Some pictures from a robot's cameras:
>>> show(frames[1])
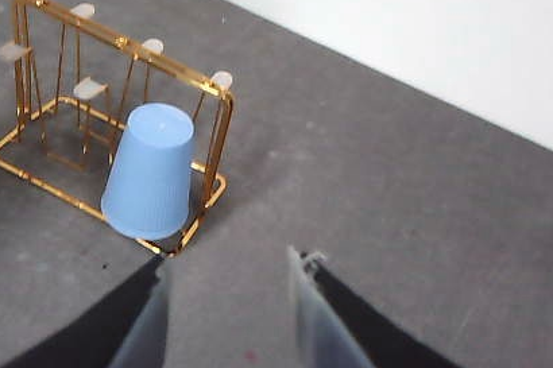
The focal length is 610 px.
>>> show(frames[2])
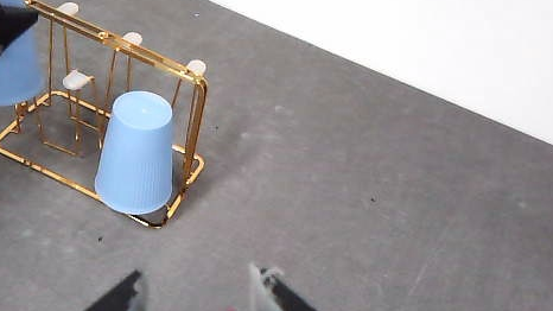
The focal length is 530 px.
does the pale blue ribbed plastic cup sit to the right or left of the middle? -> left
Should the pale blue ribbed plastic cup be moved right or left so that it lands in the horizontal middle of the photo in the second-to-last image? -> right
